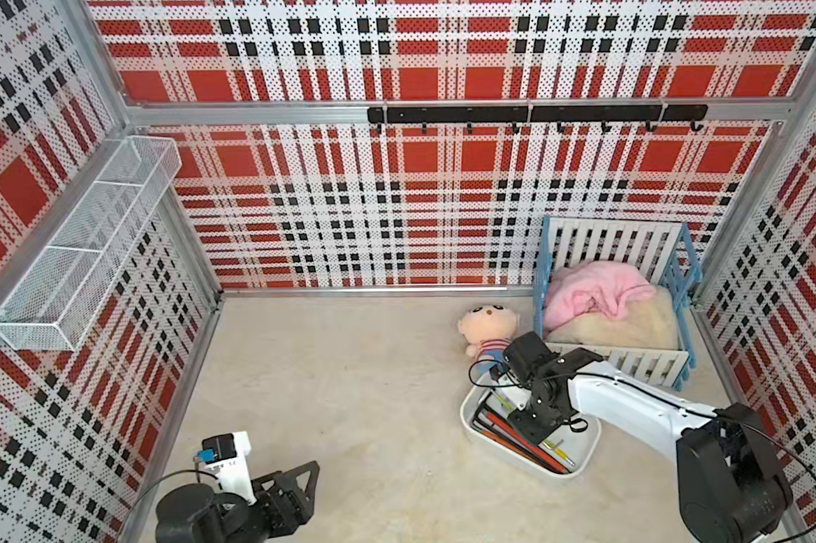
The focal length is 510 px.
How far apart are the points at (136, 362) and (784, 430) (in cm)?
124.9
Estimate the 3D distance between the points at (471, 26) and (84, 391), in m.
0.86
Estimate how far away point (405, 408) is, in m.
1.03
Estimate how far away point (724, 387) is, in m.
1.07
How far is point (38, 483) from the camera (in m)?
0.73
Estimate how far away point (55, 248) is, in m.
0.71
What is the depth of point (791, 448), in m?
0.96
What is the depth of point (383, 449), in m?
0.98
